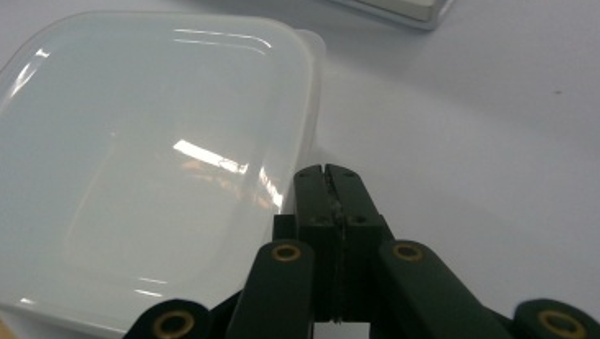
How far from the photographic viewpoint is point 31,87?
0.171 meters

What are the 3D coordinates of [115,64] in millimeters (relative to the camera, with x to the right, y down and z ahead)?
(-91, -52, 174)

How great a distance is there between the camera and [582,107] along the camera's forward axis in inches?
6.83

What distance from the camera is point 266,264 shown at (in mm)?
68

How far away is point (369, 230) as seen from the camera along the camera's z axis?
0.258 feet

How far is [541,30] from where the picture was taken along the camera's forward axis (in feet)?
0.646

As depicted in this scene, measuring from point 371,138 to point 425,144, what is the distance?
2.6cm

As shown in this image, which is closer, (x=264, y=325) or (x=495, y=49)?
(x=264, y=325)

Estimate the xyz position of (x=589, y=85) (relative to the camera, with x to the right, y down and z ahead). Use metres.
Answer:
(0.143, -0.041, 0.178)

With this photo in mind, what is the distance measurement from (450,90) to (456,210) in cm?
6.6

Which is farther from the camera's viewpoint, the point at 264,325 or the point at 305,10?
the point at 305,10

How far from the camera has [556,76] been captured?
18.3 cm

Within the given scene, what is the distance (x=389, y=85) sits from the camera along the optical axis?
7.60 inches

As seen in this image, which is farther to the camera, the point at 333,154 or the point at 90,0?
the point at 90,0

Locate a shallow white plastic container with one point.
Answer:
(135, 167)

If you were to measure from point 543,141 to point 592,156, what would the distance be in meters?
0.020

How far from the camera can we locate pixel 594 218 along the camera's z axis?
0.151 metres
